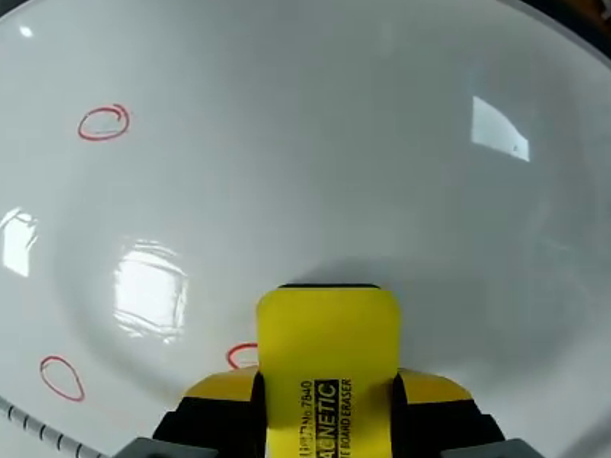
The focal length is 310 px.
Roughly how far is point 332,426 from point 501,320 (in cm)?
10.2

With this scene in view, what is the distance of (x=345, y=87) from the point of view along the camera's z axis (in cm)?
13.6

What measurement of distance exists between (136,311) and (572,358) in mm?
253

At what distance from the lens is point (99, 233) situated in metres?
0.14

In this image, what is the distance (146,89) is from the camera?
13.9 cm

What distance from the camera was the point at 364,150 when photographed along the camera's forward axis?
0.438ft

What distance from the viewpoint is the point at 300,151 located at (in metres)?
0.13

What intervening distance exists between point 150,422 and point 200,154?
0.476ft

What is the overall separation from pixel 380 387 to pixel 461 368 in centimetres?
7.0

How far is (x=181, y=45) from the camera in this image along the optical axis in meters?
0.14

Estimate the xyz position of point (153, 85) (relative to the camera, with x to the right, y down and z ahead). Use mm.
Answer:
(-84, -78, 139)

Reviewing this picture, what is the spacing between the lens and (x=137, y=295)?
0.13m

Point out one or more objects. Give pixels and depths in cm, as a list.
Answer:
- eraser (325, 386): 8.6 cm

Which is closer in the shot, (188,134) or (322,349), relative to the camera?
(322,349)

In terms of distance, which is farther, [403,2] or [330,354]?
[403,2]

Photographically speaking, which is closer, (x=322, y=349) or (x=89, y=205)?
(x=322, y=349)

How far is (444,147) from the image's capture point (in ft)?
0.43

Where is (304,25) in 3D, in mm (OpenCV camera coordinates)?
(-2, -109, 139)
